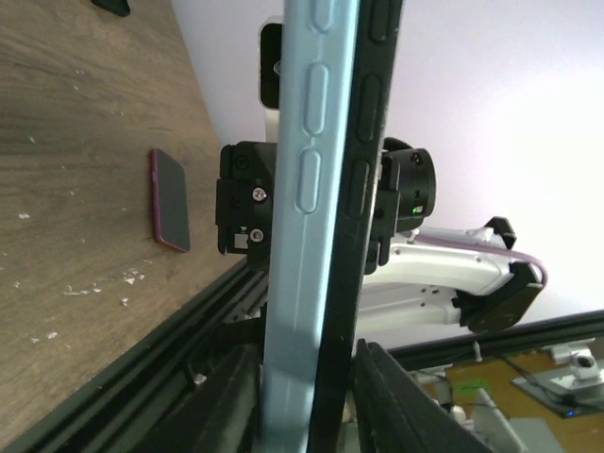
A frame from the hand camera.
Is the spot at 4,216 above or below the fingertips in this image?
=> Above.
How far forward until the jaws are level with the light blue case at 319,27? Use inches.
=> Roughly 0.2 inches.
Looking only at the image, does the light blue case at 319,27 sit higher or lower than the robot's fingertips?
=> Higher.
